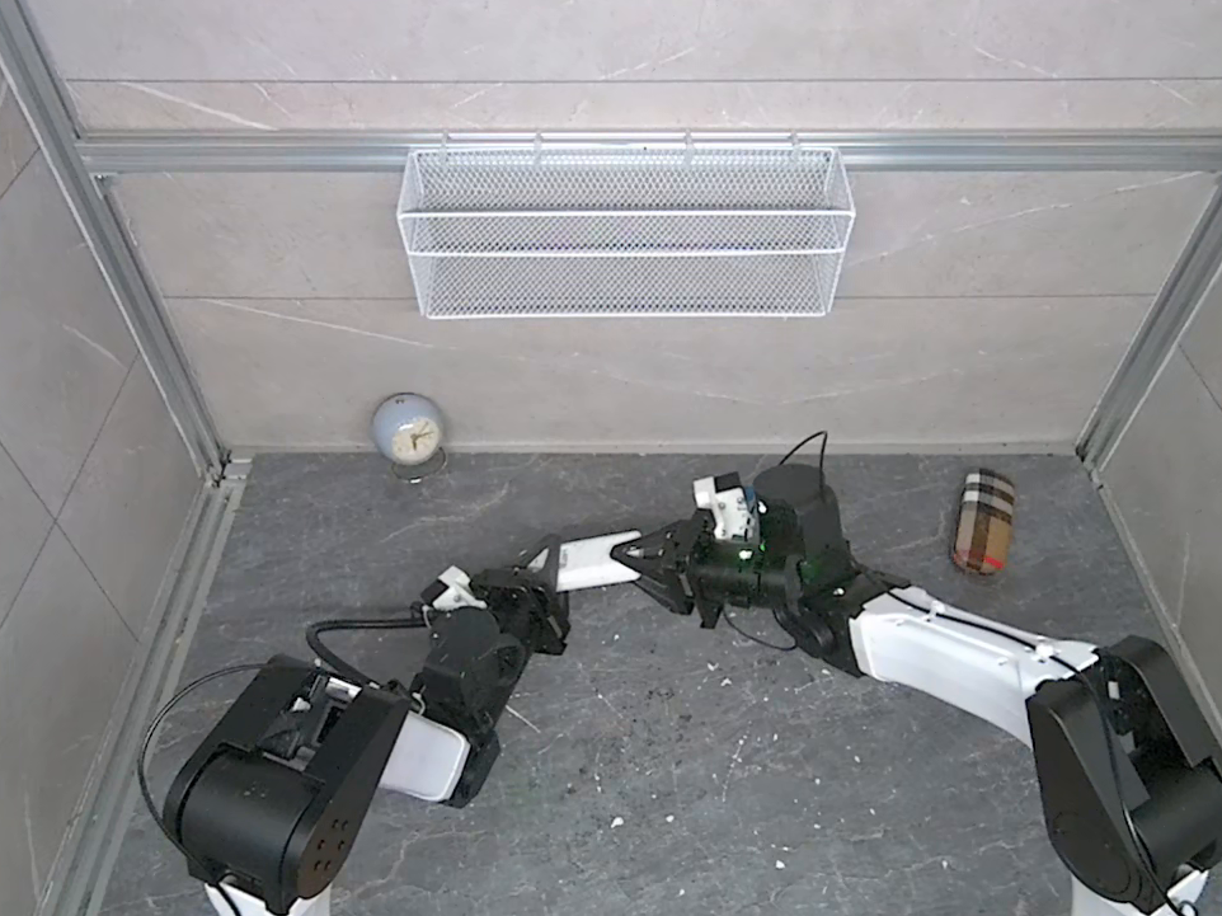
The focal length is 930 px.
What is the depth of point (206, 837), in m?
0.515
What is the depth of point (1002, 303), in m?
1.092
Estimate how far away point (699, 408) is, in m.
1.205
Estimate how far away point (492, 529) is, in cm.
114.8
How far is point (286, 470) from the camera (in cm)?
122.0
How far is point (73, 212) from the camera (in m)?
0.957
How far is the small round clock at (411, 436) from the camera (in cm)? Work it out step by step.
Physical size ≈ 11.8 cm
Edges: (390, 395), (432, 478)
Apparent size = √((432 − 390)² + (478 − 395)²) = 93 px
Distance from the camera = focal length × physical size / apparent size = 930 × 11.8 / 93 = 118.0 cm
